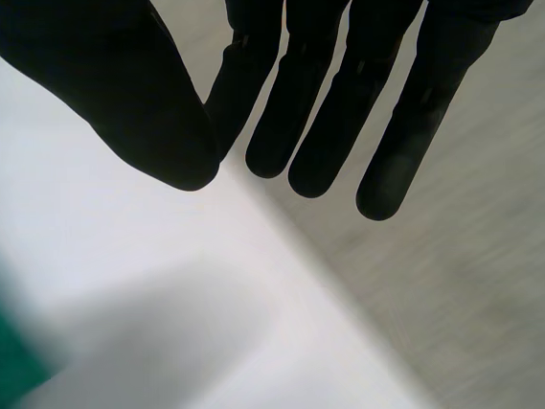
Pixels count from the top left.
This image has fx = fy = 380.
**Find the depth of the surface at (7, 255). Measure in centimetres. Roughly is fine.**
The surface at (7, 255) sits 25 centimetres from the camera.

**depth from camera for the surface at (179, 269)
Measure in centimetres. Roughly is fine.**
The z-distance from the camera to the surface at (179, 269) is 36 centimetres.

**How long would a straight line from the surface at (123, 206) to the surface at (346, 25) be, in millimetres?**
The Euclidean distance from the surface at (123, 206) to the surface at (346, 25) measures 397 millimetres.

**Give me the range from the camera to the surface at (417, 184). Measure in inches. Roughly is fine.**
The estimated depth of the surface at (417, 184) from the camera is 20 inches.

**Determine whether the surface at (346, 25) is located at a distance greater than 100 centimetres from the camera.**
No.

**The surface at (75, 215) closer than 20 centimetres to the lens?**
No.

